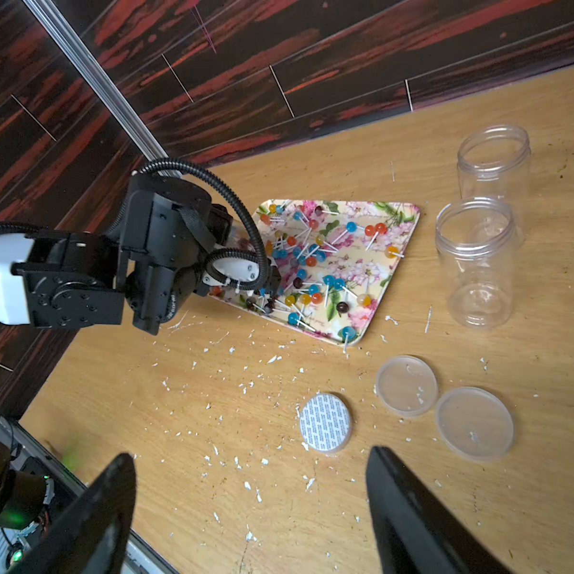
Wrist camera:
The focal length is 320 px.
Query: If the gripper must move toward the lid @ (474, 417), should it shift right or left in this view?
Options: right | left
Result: right
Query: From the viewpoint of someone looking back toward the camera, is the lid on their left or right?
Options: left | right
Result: left
